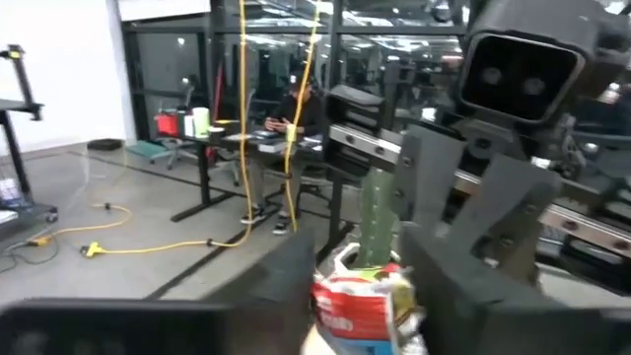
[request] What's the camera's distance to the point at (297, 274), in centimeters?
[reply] Approximately 7.3 cm
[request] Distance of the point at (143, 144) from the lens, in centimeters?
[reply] Approximately 494.4 cm
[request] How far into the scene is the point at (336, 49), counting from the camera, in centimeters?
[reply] Approximately 362.9 cm
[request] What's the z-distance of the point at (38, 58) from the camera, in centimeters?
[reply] Approximately 394.9 cm
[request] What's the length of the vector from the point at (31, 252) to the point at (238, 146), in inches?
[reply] Approximately 68.6 in
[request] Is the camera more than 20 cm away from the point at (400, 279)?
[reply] No
